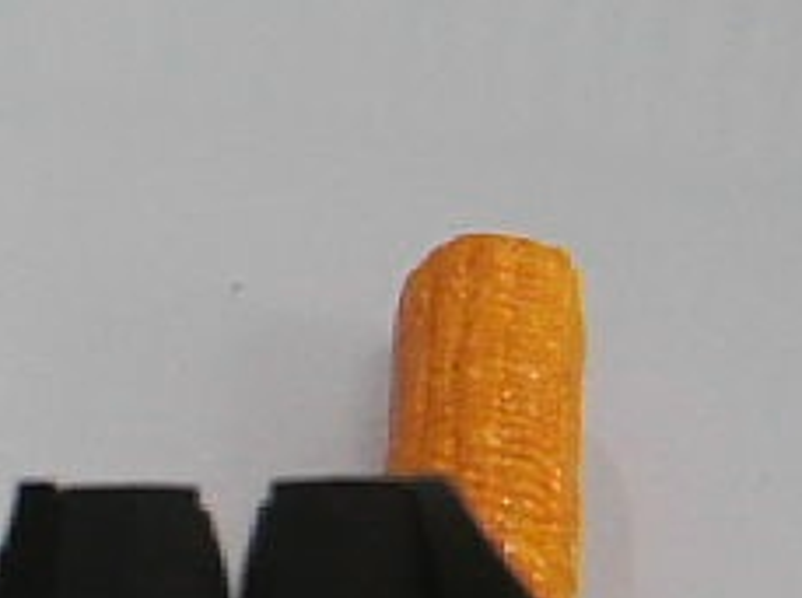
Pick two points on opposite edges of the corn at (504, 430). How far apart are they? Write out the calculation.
Physical size ≈ 4.0 cm
Edges: (391, 428), (583, 432)
Size in pixels = sqrt((583 - 391)^2 + (432 - 428)^2) = 192 px
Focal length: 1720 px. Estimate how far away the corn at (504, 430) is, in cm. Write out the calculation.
Distance from the camera = focal length * physical size / size in pixels = 1720 * 4.0 / 192 = 35.8 cm
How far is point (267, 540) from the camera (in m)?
0.112
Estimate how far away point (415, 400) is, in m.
0.368
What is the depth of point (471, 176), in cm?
52.5
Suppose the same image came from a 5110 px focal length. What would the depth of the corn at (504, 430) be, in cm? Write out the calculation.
Distance from the camera = focal length * physical size / size in pixels = 5110 * 4.0 / 192 = 106.5 cm
